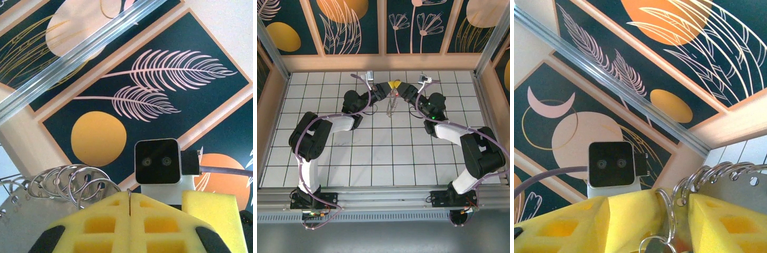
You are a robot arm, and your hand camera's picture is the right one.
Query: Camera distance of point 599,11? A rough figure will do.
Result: Approximately 574 mm
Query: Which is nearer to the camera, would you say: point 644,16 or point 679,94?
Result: Point 644,16
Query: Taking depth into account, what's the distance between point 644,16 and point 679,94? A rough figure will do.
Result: Approximately 265 mm
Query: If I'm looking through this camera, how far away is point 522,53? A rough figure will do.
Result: Approximately 787 mm
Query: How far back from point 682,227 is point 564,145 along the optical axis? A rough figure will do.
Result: Approximately 643 mm
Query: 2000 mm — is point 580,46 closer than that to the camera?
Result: Yes
